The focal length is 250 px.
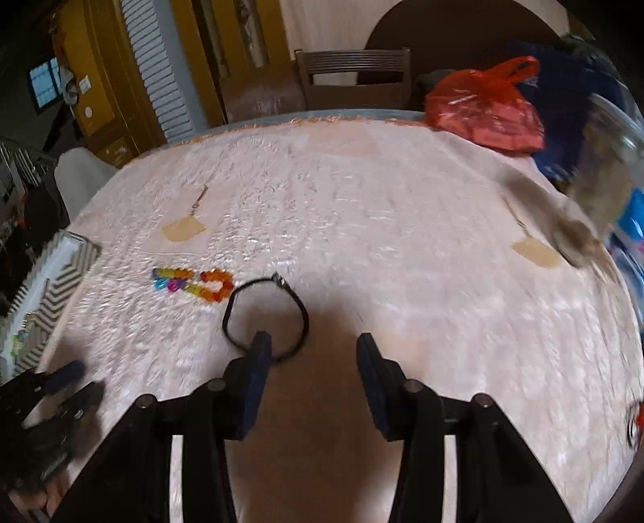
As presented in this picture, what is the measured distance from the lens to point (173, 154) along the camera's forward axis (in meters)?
0.459

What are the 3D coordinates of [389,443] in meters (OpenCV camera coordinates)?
(0.043, 0.092, 0.107)

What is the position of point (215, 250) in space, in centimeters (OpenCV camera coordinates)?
(-9.0, -2.3, 22.1)

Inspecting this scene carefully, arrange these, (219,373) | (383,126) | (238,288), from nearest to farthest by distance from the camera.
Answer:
(219,373) → (238,288) → (383,126)

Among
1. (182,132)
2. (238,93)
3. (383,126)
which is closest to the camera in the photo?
(383,126)

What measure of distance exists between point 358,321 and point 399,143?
0.956 feet

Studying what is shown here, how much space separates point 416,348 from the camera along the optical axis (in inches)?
5.47

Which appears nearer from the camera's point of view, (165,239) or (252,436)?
(252,436)

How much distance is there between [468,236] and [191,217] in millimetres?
297

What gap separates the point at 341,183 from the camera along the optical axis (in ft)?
0.848

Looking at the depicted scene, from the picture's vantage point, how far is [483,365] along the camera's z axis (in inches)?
4.80

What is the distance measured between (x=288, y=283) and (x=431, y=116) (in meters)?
0.398

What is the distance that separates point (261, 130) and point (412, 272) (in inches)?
16.21

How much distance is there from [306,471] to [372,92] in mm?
930

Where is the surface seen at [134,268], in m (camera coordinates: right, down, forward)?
(-0.199, -0.008, 0.227)

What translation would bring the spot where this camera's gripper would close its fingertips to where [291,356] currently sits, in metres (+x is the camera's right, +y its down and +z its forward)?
(-0.013, 0.015, 0.019)

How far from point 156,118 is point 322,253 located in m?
1.267

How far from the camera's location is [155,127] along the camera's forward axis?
2.903 feet

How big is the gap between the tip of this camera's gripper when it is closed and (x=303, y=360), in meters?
0.024

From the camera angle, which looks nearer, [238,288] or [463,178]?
[238,288]

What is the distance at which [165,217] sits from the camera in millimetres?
279

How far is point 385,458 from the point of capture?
102 mm

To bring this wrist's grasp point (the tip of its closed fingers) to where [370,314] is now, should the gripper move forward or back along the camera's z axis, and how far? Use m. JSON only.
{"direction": "forward", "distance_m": 0.030}

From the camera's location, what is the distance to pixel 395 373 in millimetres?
86

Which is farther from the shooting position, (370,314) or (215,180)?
(215,180)

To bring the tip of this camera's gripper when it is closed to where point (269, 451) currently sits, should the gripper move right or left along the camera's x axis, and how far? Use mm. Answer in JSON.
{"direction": "left", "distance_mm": 24}

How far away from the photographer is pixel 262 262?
202mm
